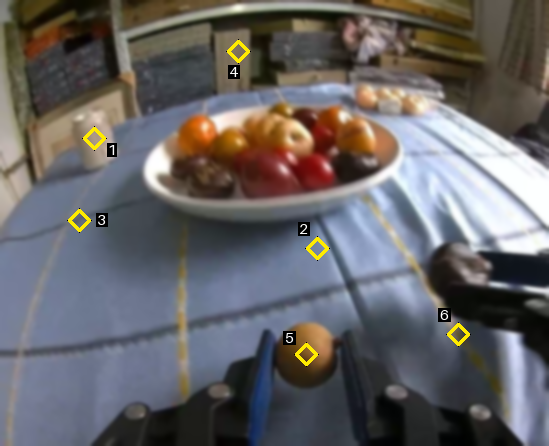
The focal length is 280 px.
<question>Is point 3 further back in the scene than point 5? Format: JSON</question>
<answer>{"result": true}</answer>
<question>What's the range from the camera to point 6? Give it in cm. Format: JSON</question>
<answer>{"result_cm": 12.8}</answer>
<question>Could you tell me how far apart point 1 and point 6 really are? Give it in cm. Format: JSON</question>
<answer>{"result_cm": 48.3}</answer>
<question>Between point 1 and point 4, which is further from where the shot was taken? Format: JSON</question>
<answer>{"result": "point 4"}</answer>
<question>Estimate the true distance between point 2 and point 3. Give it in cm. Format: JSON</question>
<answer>{"result_cm": 26.4}</answer>
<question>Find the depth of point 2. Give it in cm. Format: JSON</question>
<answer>{"result_cm": 19.5}</answer>
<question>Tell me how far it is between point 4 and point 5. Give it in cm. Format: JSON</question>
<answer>{"result_cm": 139.4}</answer>
